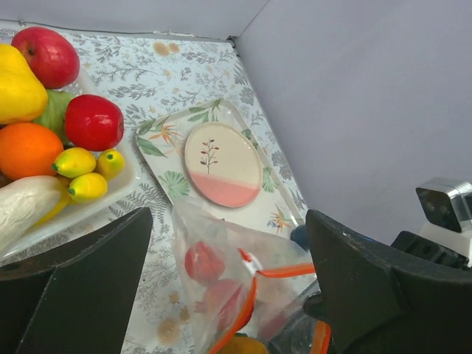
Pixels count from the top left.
Operator: If the picture stays fixed, which way must the frame move to put the yellow fruit at 23,95 in the centre, right or left?
A. left
B. right
Robot: A
Operator: After mirroring the image top-to-bottom, on which side of the gripper, right or left, would the orange at 30,147 sit?
A. right
B. left
Robot: B
Operator: Would tapping the orange at 30,147 from the left move it closer to the middle of the image?
A. no
B. yes
Robot: B
